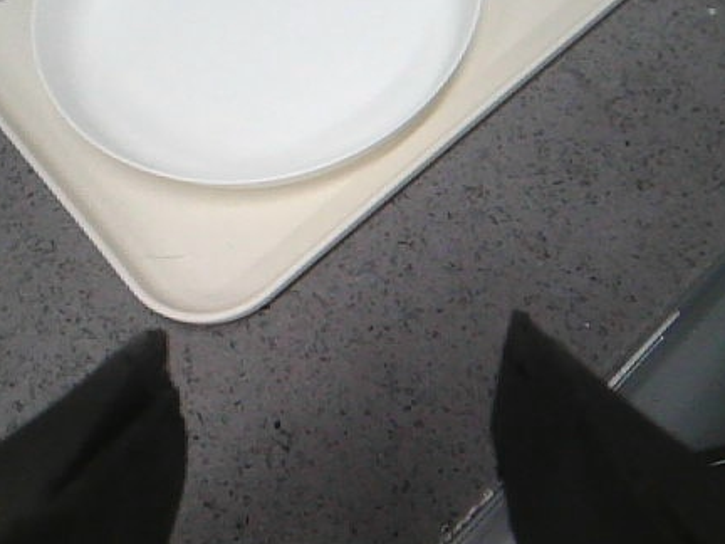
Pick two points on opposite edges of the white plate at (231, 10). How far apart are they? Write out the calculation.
Actual size ≈ 18.1 cm
Opposite edges: (34, 10), (477, 10)
Apparent size = 477 - 34 = 443 px
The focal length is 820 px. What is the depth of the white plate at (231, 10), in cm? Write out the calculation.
Depth = focal length * actual size / apparent size = 820 * 18.1 / 443 = 33.5 cm
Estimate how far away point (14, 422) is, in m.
0.285
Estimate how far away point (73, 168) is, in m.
0.326
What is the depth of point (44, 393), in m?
0.289
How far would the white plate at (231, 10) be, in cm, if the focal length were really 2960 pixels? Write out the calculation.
Depth = focal length * actual size / apparent size = 2960 * 18.1 / 443 = 120.9 cm
